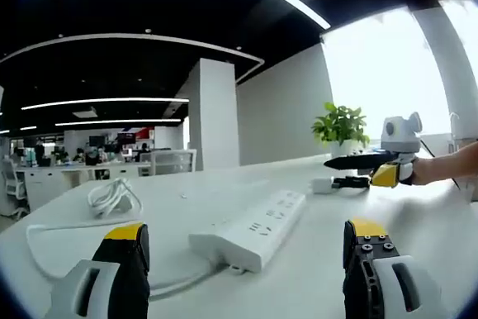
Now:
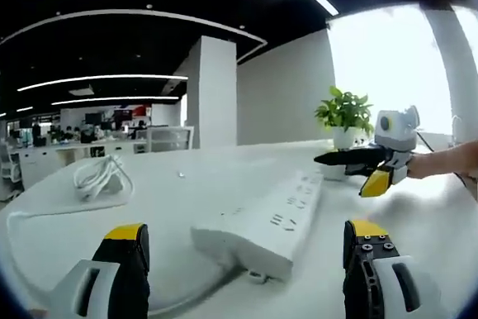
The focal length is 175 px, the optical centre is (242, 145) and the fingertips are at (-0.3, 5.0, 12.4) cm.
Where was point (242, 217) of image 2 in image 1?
[228, 226]
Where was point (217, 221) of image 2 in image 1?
[209, 229]
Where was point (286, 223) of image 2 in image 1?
[262, 229]
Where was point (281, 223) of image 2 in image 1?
[258, 229]
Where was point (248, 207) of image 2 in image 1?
[234, 218]
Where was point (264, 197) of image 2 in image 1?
[249, 210]
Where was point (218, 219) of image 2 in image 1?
[210, 228]
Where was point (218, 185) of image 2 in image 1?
[215, 203]
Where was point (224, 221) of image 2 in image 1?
[214, 229]
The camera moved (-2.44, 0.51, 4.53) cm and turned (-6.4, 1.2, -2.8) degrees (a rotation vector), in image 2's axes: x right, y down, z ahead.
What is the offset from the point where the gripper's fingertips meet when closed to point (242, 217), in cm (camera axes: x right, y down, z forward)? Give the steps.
Match in image 1: (228, 226)
Lens distortion: too large to triangulate
Estimated depth ≈ 14.6 cm
Right of the camera ≈ 0.0 cm
Down from the camera ≈ 6.4 cm
Offset = (right, down, depth) - fingertips = (0.0, 6.4, 14.6) - (-0.3, 5.0, 12.4) = (0.3, 1.4, 2.2) cm
If I closed now, would that point be between the fingertips? no
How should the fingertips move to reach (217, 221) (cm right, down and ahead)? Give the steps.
Match in image 1: (209, 229)
Lens distortion: too large to triangulate
Estimated depth ≈ 14.1 cm
Right of the camera ≈ -2.2 cm
Down from the camera ≈ 6.6 cm
Offset = (right, down, depth) - fingertips = (-2.2, 6.6, 14.1) - (-0.3, 5.0, 12.4) = (-1.9, 1.6, 1.7) cm
If I closed now, would that point be between the fingertips? no
